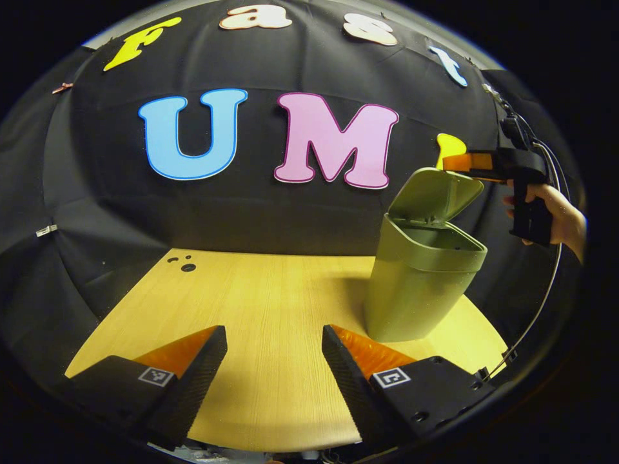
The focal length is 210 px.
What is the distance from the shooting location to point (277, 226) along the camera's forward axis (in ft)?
2.120

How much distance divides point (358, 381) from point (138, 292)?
2.074 ft

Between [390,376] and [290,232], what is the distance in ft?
2.010

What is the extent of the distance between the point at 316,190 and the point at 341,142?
17.5 cm

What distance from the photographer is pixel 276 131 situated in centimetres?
47.6

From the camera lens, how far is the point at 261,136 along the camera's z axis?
0.477m

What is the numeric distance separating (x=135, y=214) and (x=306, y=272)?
64.2cm

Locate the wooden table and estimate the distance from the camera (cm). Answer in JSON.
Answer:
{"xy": [258, 290], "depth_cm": 54.5}

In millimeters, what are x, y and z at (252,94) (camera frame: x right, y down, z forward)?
(-125, -409, 409)

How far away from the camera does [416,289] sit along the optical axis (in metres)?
0.329

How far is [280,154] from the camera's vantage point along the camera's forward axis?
0.511 meters

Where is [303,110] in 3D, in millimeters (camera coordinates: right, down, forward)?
(0, -360, 455)

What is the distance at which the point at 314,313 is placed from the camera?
1.585 ft

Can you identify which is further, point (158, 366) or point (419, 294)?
point (419, 294)

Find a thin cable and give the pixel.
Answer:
(541, 309)

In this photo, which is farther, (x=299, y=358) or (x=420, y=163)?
(x=420, y=163)

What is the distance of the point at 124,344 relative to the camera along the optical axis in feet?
0.805

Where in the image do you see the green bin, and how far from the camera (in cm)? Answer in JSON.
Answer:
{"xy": [414, 290], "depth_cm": 33.1}

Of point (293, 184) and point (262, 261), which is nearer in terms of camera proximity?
point (293, 184)

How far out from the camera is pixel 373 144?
525mm
